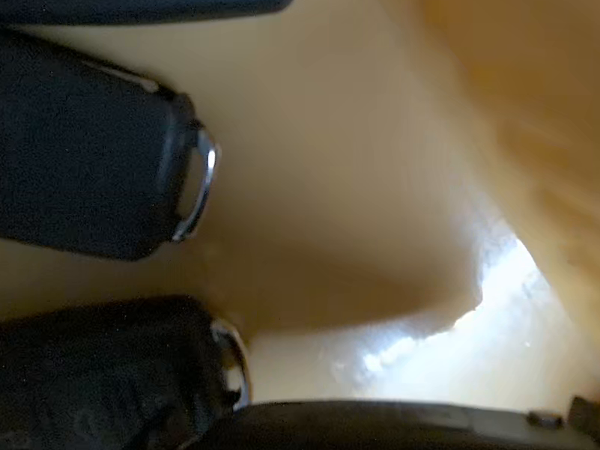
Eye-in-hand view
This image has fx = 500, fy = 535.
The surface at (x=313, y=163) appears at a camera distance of 11.0 cm.
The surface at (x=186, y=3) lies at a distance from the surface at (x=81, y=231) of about 4.4 cm.
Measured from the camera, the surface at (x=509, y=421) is 7.6 cm away.
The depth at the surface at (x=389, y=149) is 10.8 cm.
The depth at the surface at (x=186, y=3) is 8.8 cm.
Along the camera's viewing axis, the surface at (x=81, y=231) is 10.1 cm out.
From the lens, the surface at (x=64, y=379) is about 11.1 cm away.
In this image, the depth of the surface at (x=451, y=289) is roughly 11.7 cm.
